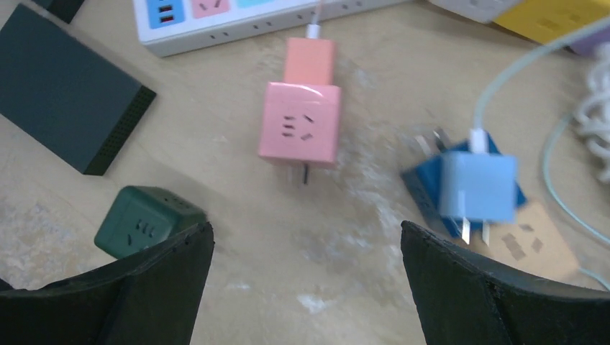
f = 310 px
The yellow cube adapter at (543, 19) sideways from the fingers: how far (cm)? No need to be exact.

Right: 18 centimetres

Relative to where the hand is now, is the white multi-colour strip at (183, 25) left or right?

Left

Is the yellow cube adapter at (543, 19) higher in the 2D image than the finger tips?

Yes

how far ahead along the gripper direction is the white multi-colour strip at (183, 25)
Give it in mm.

210 millimetres

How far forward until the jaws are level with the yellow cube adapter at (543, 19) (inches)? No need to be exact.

7 inches

